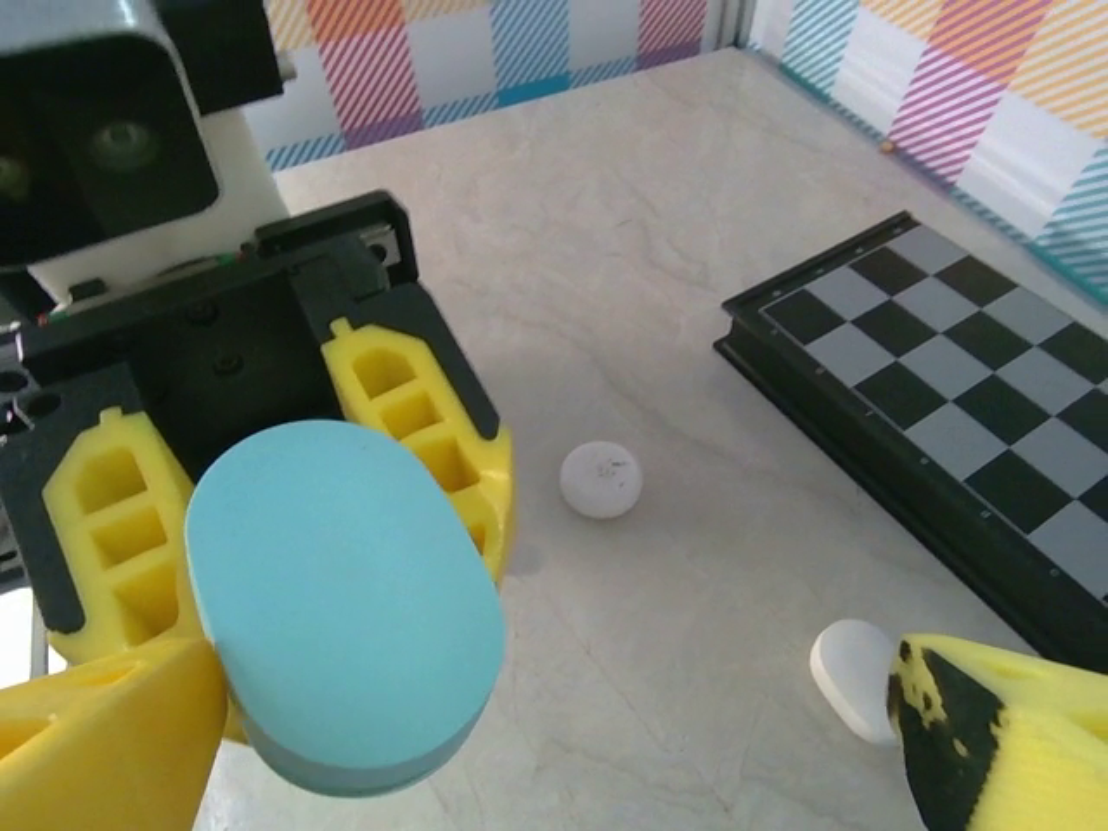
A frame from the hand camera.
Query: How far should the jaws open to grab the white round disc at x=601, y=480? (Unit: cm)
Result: 4.7
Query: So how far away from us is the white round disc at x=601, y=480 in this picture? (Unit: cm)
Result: 40.1
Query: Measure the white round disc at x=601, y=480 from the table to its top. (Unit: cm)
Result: 2.1
